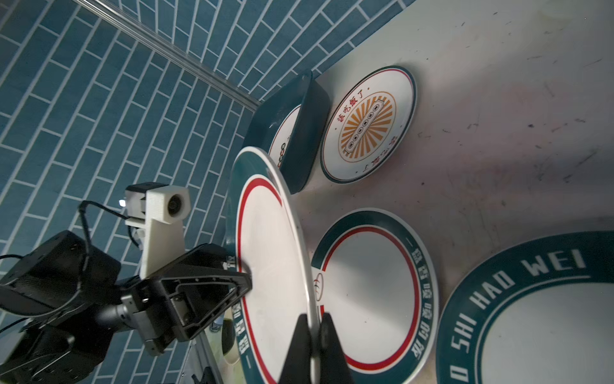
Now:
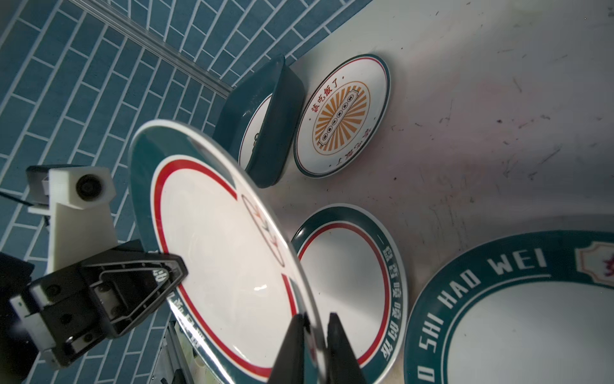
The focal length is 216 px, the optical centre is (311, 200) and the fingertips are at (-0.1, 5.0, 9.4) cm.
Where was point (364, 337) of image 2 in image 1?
[394, 337]
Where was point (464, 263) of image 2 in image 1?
[496, 264]
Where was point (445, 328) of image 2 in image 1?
[479, 328]
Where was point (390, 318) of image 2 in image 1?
[421, 318]
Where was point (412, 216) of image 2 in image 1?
[441, 219]
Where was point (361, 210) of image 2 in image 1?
[389, 213]
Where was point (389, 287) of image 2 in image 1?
[419, 288]
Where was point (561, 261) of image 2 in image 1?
[601, 262]
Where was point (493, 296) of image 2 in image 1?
[528, 297]
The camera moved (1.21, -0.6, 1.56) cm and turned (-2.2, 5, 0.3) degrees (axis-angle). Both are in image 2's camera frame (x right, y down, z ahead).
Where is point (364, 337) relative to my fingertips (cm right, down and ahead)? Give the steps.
In image 1: (394, 337)
Lens distortion: small, but non-square pixels can throw off triangulation
Depth by eye ≈ 21.1 cm
Right of the camera ≈ 5.1 cm
Down from the camera ≈ 12.5 cm
From the fingertips = (right, down, depth) - fingertips = (5.1, 12.5, 21.1) - (-0.1, 5.0, 9.4) = (5.2, 7.5, 11.7) cm
Between the fingers? no
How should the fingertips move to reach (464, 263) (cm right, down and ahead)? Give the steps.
In image 1: (496, 264)
Lens distortion: small
Corrected for the turn = (496, 264) rotated by (2.2, -5, -0.3) degrees = (464, 250)
Disparity in y = 250 - 263 = -13 px
Pixels from centre = 250 - 200 = 50 px
Depth = (focal length · move down - pixels from centre · move ahead) / disparity = (216 · (-0.6) - 50 · 1.56) / (-13) = (-129.6 - 78) / (-13) = -207.6 / (-13) = 16.0 cm
Right of the camera ≈ 11.3 cm
Down from the camera ≈ 4.3 cm
From the fingertips = (right, down, depth) - fingertips = (11.3, 4.3, 16.0) - (-0.1, 5.0, 9.4) = (11.4, -0.7, 6.6) cm
Between the fingers? no
